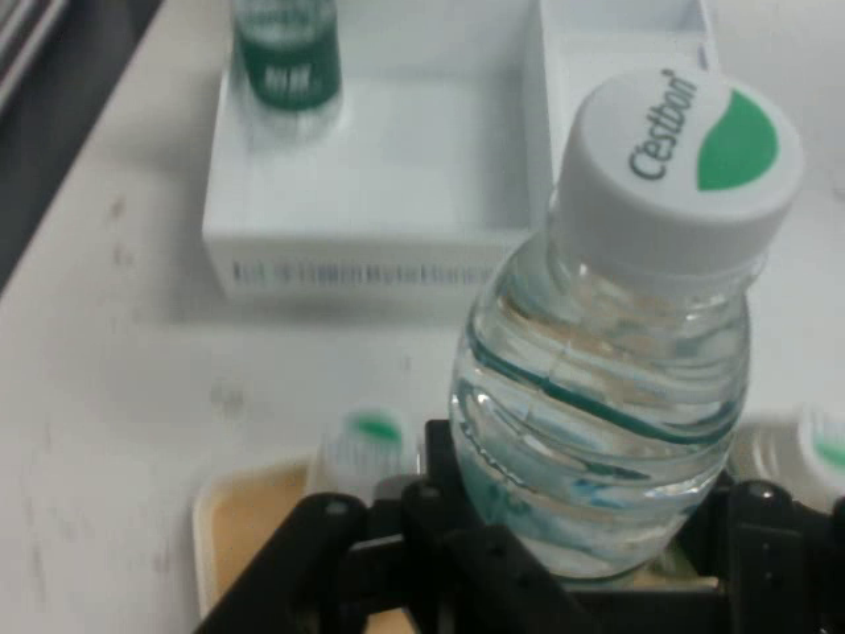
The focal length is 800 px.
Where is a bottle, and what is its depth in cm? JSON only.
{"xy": [285, 38], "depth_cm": 47.0}
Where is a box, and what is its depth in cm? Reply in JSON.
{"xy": [400, 208], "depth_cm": 51.4}
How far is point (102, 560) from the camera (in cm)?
40.3
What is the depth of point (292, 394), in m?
0.447
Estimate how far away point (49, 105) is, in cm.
62.5
